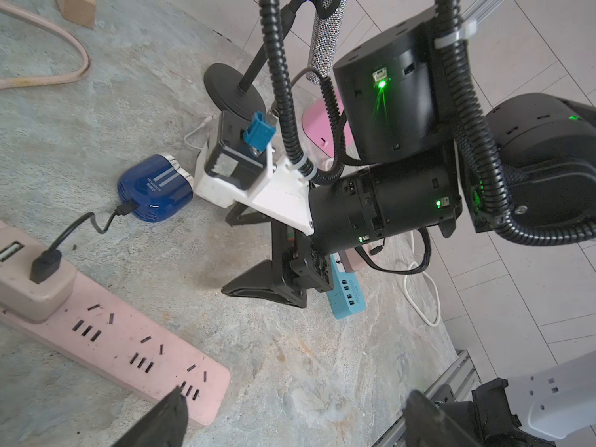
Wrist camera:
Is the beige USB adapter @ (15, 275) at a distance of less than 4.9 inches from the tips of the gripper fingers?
No.
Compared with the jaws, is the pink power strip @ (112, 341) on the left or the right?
Left.
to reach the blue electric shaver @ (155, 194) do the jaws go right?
No.
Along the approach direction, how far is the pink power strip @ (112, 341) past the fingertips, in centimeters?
About 8.7 centimeters.
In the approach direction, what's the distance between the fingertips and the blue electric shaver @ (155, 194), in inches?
About 7.7 inches.
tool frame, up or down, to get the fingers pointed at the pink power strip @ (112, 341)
Down.
